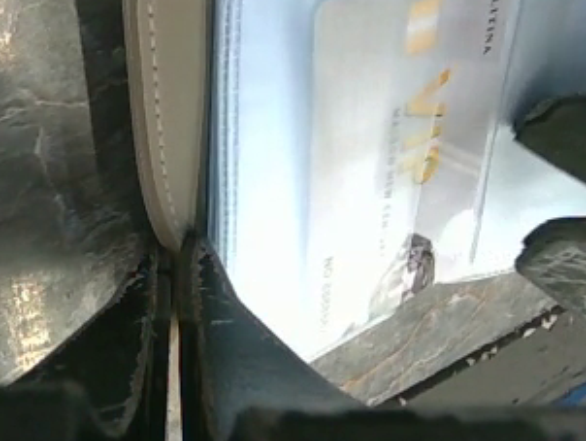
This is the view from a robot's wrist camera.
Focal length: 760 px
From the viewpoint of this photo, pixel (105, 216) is 14 cm away.
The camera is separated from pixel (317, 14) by 13 cm.
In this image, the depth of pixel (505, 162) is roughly 19 cm.
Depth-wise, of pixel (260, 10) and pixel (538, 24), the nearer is pixel (260, 10).
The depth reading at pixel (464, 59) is 16 cm.
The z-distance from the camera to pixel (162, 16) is 11 cm.
